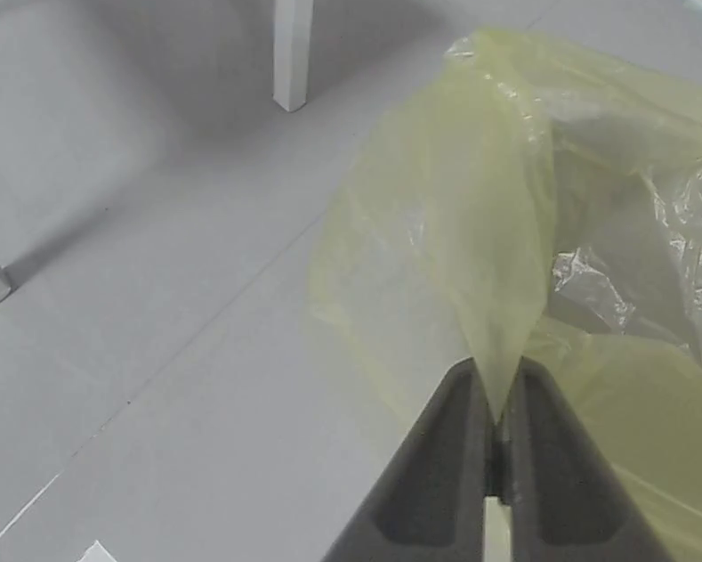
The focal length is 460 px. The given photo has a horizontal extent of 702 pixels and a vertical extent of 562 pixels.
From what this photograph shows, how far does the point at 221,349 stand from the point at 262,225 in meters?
0.11

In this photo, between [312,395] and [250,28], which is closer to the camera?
[312,395]

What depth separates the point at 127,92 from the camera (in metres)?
0.47

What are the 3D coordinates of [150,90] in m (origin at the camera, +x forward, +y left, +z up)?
(0.474, 0.226, 0.187)

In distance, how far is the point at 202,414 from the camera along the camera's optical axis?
0.36 m

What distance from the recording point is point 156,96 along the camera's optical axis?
0.47m

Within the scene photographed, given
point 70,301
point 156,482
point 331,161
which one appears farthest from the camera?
point 331,161

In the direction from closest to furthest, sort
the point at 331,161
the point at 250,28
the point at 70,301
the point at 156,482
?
the point at 156,482 < the point at 70,301 < the point at 331,161 < the point at 250,28

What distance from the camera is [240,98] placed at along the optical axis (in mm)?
483

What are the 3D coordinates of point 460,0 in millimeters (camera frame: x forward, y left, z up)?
(623, -157, 432)

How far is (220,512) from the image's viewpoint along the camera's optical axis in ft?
1.09

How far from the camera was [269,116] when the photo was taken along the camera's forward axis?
1.570ft

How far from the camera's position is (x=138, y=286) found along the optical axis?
15.39 inches

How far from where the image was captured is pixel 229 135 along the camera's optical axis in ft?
1.52

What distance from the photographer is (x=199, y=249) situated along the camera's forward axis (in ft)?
1.34

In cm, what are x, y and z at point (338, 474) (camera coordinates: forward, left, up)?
(35.0, 1.3, -14.0)

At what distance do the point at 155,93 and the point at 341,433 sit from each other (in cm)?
37.9

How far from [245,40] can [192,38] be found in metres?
0.07

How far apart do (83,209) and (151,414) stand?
188mm

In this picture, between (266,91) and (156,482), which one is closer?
(156,482)

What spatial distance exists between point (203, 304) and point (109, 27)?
37.9 centimetres

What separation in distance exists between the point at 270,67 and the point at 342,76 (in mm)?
84

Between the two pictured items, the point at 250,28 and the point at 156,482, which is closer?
the point at 156,482
